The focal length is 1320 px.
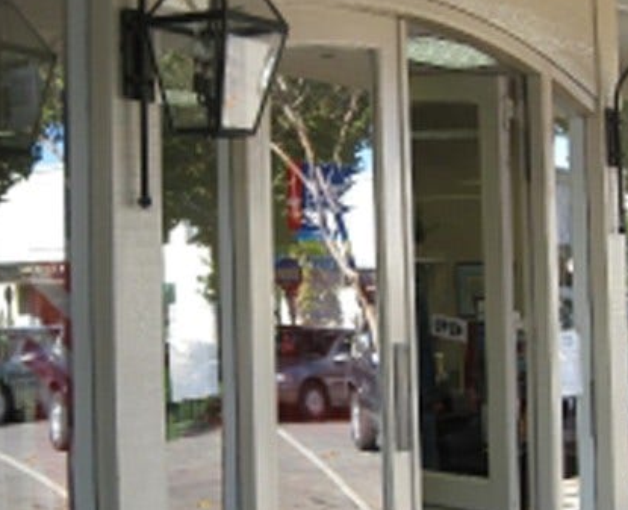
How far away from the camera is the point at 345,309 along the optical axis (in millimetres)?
4905

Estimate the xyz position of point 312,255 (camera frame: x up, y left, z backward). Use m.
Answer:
(0.00, 0.01, -4.80)

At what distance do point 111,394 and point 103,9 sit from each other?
3.69ft

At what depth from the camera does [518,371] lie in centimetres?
575

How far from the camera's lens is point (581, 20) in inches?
238

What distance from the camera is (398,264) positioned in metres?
4.96

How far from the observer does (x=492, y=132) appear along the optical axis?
18.9ft

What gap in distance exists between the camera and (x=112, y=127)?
387 centimetres

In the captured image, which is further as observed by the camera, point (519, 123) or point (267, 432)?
point (519, 123)

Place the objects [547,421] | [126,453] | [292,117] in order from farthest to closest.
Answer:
[547,421] > [292,117] > [126,453]

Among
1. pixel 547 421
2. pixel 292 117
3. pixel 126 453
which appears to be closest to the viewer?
pixel 126 453

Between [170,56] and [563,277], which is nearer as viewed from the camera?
[170,56]

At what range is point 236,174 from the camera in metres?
4.37

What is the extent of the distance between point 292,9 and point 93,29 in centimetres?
87

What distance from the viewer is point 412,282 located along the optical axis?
5.01m

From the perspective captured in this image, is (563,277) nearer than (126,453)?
No

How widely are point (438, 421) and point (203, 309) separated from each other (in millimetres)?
2063

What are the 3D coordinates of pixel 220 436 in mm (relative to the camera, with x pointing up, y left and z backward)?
(-598, 309, -4326)

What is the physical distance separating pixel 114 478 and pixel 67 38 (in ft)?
4.31

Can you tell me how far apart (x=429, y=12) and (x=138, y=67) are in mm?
1601

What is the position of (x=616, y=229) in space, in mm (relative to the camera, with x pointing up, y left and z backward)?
(122, -1431, -6204)

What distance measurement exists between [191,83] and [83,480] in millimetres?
1204

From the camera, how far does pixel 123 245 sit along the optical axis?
152 inches
